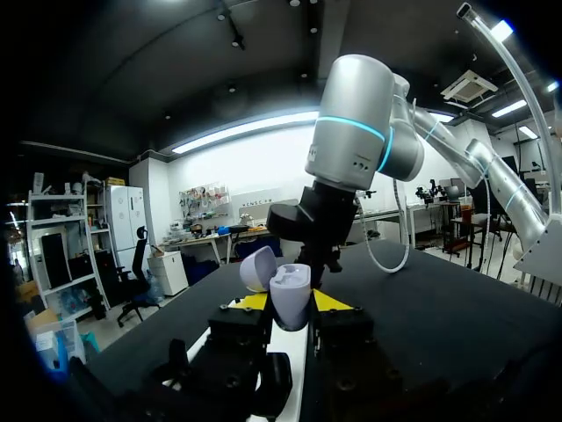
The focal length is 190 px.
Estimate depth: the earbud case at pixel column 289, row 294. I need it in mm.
100 millimetres
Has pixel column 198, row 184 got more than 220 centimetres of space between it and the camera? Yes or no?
Yes
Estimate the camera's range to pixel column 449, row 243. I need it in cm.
213.0 centimetres
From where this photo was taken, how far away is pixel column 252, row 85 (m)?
2.569 metres
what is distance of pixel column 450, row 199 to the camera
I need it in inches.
80.2 inches
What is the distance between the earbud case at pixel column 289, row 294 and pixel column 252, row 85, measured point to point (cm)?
354.1 centimetres
